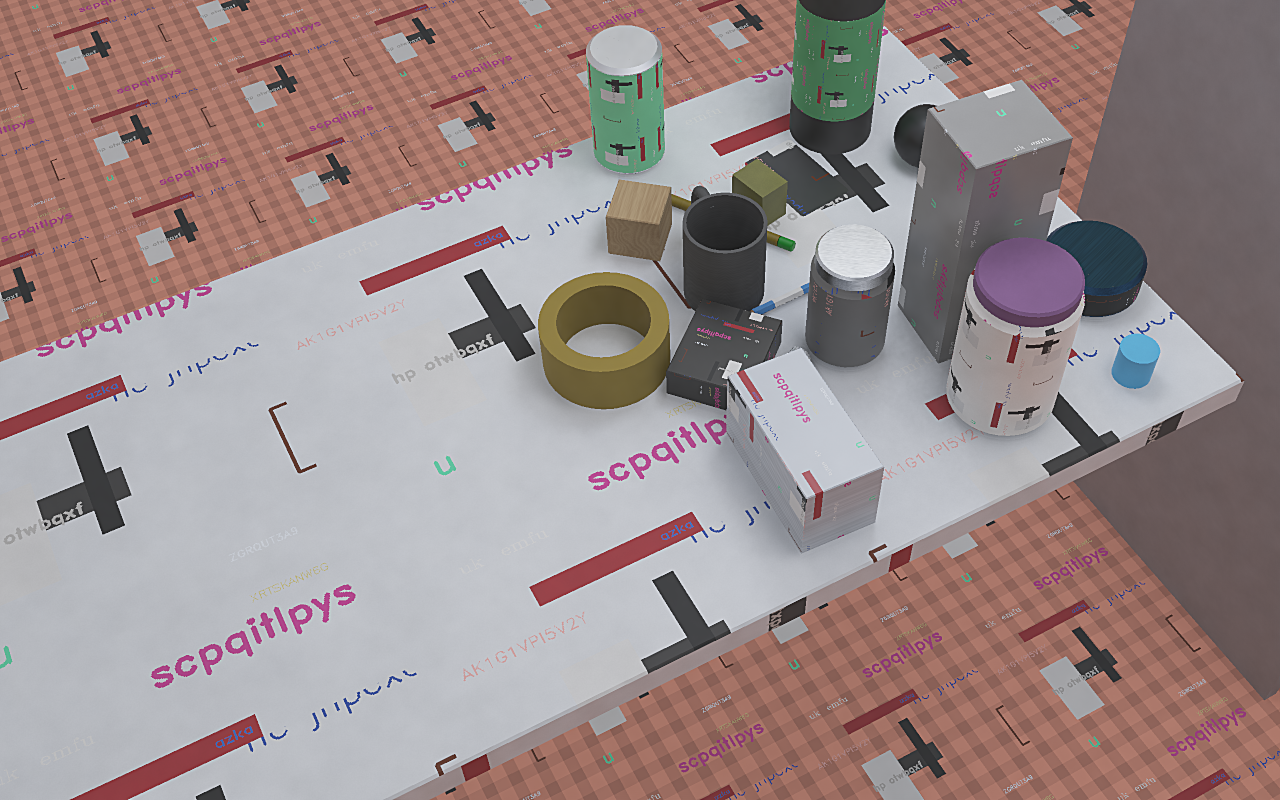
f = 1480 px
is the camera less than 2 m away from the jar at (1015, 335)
Yep
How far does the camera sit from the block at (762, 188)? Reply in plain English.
Roughly 1.278 m.
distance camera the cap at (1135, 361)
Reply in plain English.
It's 1.157 m away.
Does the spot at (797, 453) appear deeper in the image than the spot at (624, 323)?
Nope
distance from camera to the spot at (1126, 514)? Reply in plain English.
Depth: 2.101 m.
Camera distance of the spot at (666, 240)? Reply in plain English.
The camera is 1.296 m from the spot at (666, 240).
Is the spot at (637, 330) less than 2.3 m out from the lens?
Yep
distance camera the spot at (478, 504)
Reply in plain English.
About 1.135 m from the camera.
